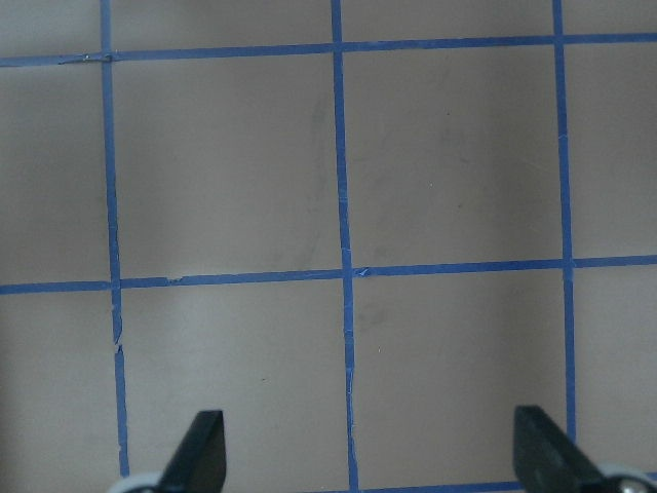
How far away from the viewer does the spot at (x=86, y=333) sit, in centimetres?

50.0 centimetres

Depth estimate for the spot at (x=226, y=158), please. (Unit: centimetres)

49.9 centimetres

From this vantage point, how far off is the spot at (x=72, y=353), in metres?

0.501 metres

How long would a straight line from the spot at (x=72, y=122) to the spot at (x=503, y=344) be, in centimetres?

51.0 centimetres

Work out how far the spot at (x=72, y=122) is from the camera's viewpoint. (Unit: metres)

0.495 metres

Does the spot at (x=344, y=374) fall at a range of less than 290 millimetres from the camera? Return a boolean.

false

